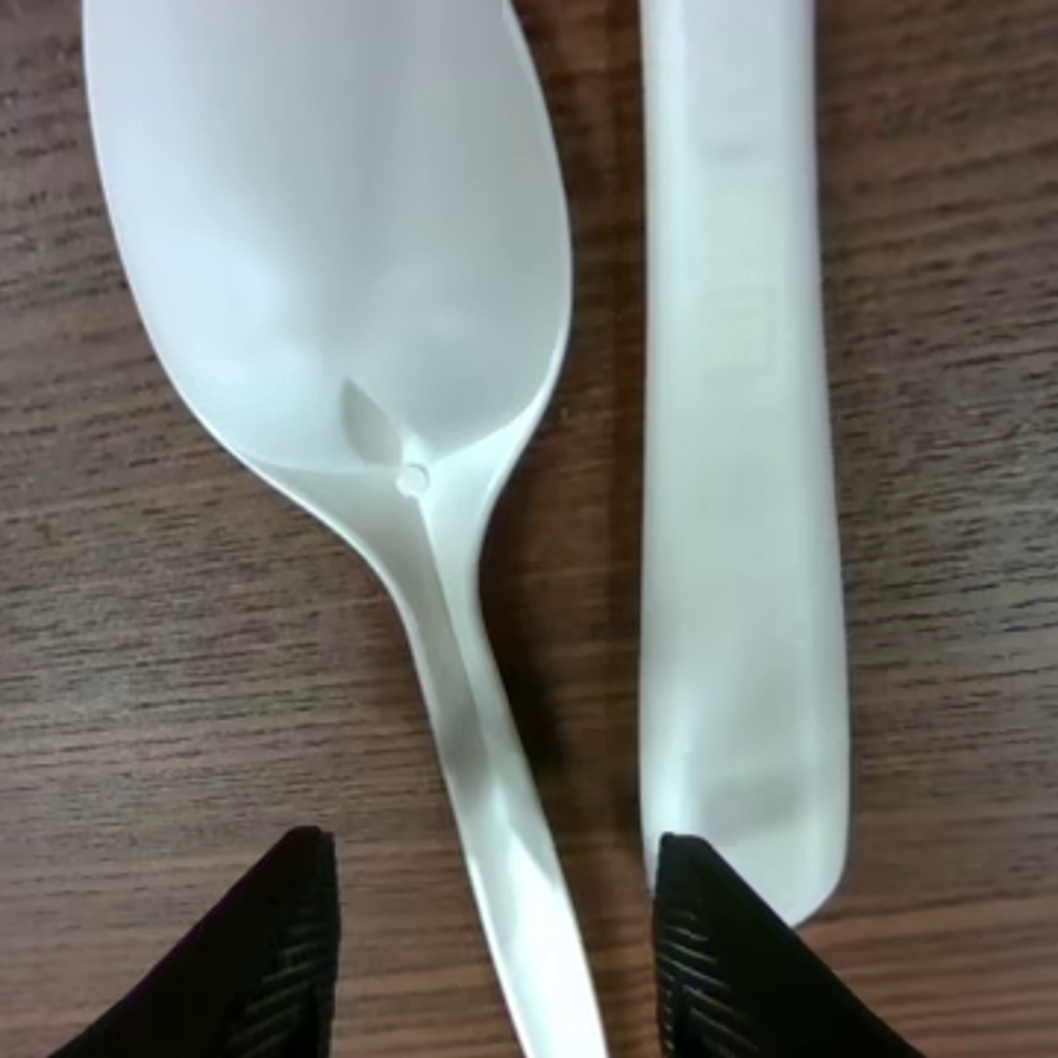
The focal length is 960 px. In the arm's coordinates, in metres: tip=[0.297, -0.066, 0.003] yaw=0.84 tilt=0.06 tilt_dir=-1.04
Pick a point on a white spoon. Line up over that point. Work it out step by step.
White spoon: at (321, 133)
Where the gripper would land: (494, 802)
Gap right in the picture ≈ -0.015 m
Gap up in the picture ≈ 0.067 m
Picture right, in the arm's axes = (cos(yaw), sin(yaw)) = (cos(0.84), sin(0.84)) = (0.667, 0.745)
Picture up, in the arm's axes = (-sin(yaw), cos(yaw)) = (-0.745, 0.667)
Move = gap right × picture right + gap up × picture up = -0.015 × (0.667, 0.745) + 0.067 × (-0.745, 0.667) = (-0.060, 0.034) m
Target = tip + move = (0.297, -0.066) + (-0.060, 0.034) = (0.237, -0.032) m
Distance to move = √((-0.060)² + 0.034²) = 0.069 m
Lined up before the move (within 0.02 m)? 0.069 ≥ 0.02, so no
